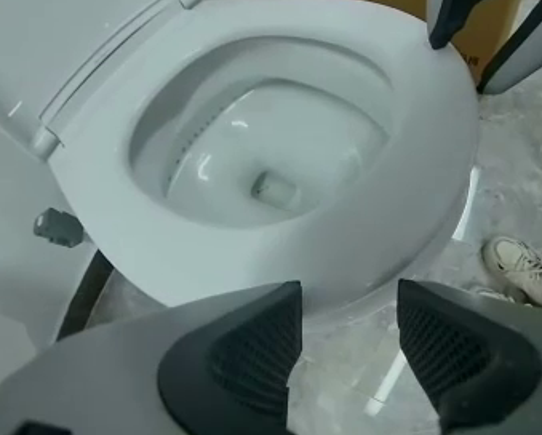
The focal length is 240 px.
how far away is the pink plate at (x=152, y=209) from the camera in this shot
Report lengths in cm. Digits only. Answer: Pink plate not visible.
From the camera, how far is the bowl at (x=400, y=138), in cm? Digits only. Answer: 10.8
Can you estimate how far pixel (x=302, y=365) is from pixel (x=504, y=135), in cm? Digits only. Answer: 83.8
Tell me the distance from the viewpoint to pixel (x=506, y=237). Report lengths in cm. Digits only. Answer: 38.6
